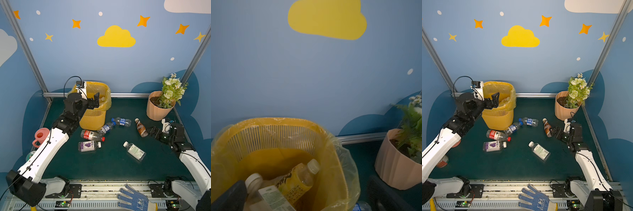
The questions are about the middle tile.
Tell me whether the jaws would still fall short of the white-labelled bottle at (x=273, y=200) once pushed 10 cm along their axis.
no
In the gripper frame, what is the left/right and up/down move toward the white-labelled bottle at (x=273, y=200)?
5.7 cm to the left and 15.6 cm down
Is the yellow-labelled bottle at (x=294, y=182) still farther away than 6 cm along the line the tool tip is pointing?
yes
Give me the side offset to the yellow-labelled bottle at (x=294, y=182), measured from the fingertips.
2.0 cm to the left
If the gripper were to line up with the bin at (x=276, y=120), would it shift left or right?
left
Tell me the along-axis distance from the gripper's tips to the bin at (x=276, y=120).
20.1 cm
